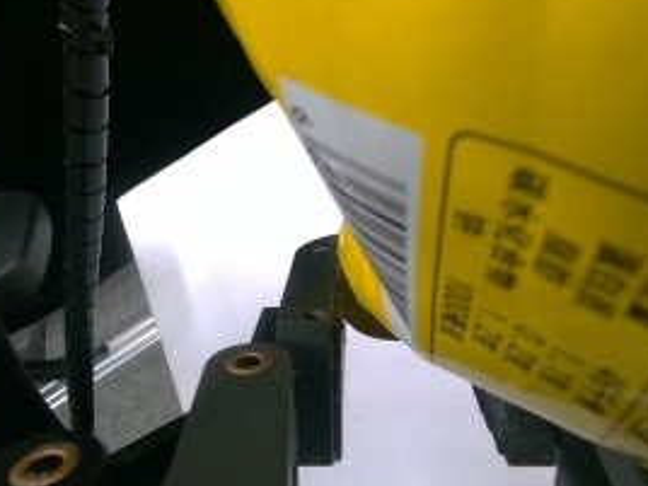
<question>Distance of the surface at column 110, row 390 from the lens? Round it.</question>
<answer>Approximately 125 cm</answer>
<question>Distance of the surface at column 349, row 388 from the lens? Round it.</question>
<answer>Approximately 23 cm</answer>
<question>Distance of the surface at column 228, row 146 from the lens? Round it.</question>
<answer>Approximately 41 cm</answer>
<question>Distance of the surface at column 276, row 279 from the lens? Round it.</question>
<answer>Approximately 29 cm</answer>
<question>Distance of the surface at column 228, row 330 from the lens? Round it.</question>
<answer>Approximately 28 cm</answer>
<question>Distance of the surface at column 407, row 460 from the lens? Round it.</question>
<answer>Approximately 20 cm</answer>
